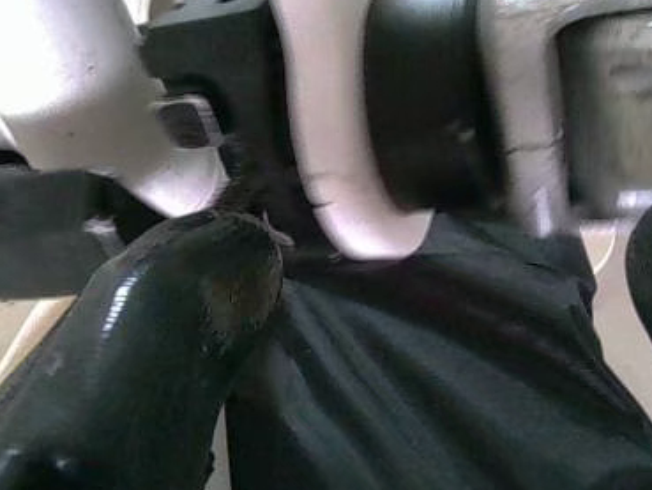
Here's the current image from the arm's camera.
Query: From where this photo was taken, how far away is point <410, 227> (cm)? Roughly is fine. Don't use digits.
Result: Fourteen centimetres.
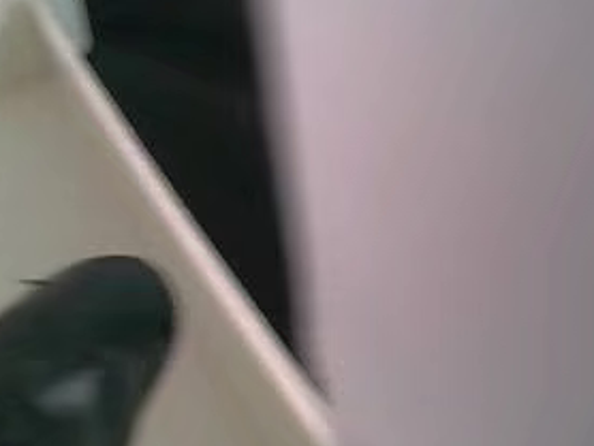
Query: From where this photo was taken, how far away is point <556, 212> (cm)? Roughly is fine. Don't use digits.
Result: Six centimetres.
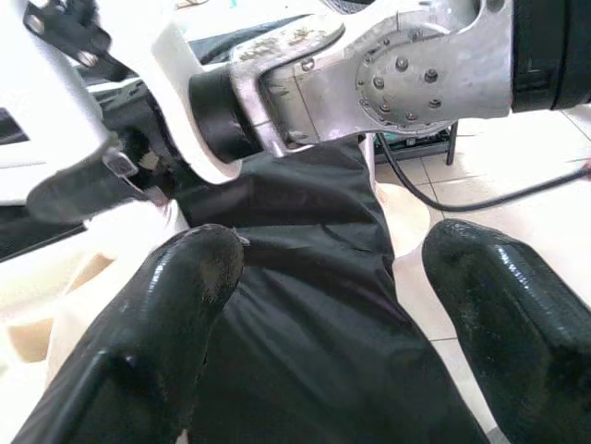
Query: From where this photo was taken, how far away is point <403, 89> (cm)? Roughly is fine. Don't use digits.
Result: Fourteen centimetres.
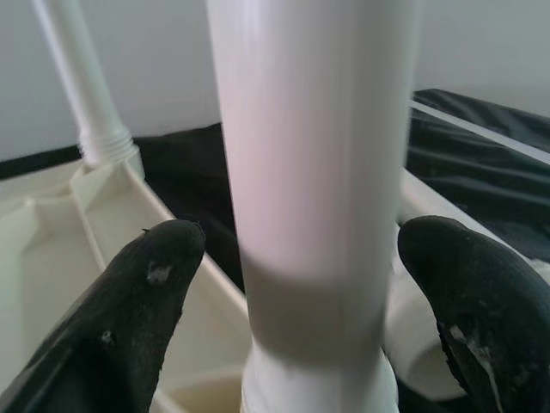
Query: From where this photo was taken, how far away is point <252, 164> (cm)? Roughly is fine. Don't use digits.
Result: Seven centimetres.
